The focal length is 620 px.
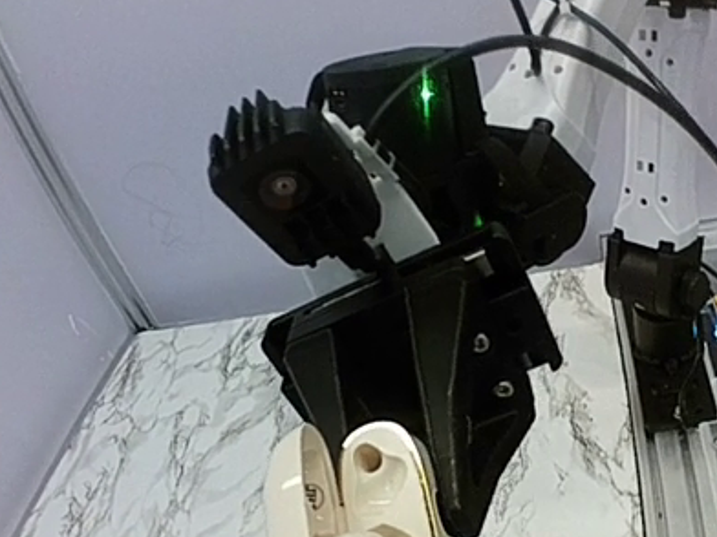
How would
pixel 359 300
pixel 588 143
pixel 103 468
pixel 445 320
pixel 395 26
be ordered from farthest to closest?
1. pixel 103 468
2. pixel 395 26
3. pixel 588 143
4. pixel 359 300
5. pixel 445 320

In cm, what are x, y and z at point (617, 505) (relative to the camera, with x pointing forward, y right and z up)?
(44.5, 20.8, -19.2)

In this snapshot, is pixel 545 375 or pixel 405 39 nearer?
pixel 545 375

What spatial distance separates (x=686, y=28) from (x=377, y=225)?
338 millimetres

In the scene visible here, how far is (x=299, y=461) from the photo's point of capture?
14.7cm

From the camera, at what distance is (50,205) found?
0.85m

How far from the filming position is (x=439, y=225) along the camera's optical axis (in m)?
0.28

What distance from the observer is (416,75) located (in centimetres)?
25.4

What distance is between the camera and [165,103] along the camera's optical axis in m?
0.76

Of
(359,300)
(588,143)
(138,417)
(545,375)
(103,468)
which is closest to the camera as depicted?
(359,300)

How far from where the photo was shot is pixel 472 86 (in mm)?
281

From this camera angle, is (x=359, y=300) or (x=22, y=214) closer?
(x=359, y=300)

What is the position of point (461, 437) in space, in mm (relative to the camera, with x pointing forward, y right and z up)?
(163, 28, -46)

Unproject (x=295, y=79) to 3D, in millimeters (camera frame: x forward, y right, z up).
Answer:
(712, -76, 225)

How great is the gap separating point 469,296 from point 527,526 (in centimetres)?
35.2

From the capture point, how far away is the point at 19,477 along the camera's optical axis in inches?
27.90

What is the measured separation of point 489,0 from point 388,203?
0.49 meters

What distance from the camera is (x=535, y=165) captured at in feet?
1.00

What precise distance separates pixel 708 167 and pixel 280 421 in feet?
1.91

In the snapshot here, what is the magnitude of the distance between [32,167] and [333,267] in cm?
78.0

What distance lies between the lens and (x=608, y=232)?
0.72m

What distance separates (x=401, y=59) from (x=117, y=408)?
2.289 ft

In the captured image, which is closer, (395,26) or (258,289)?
(395,26)
